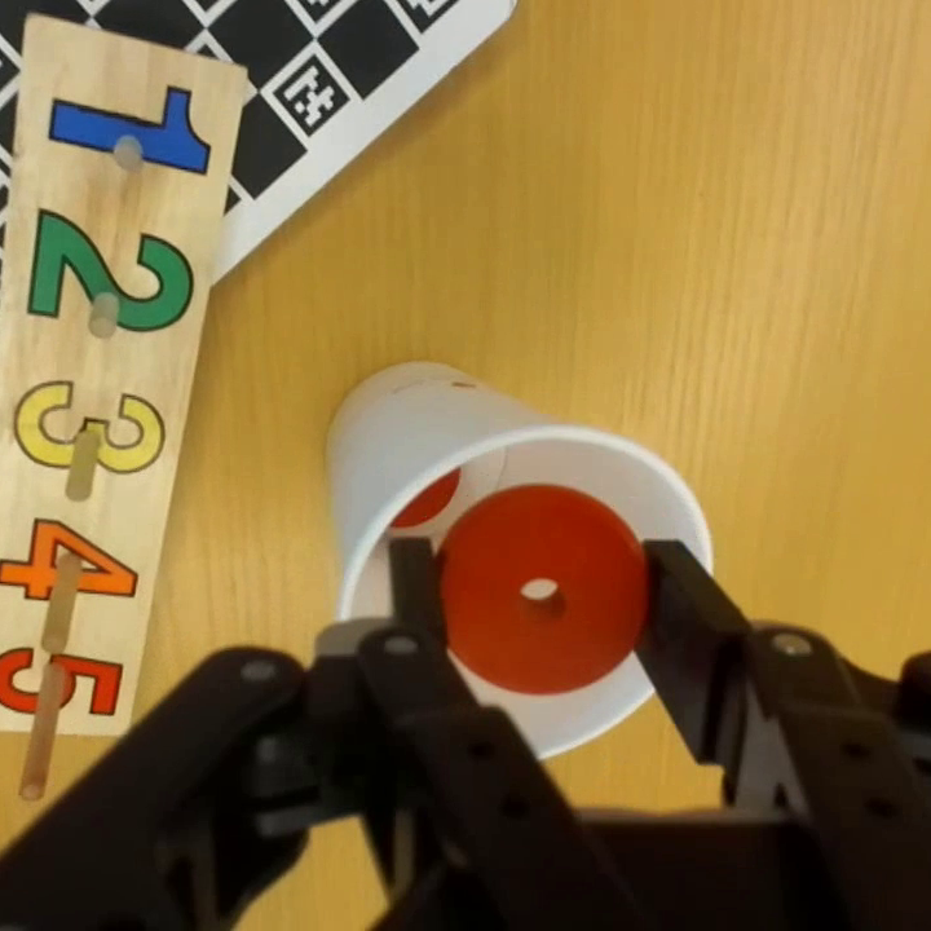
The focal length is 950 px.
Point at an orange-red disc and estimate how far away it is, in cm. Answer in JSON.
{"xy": [538, 550], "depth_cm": 16.2}
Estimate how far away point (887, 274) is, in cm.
33.2
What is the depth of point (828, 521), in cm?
36.6
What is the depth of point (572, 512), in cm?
16.1
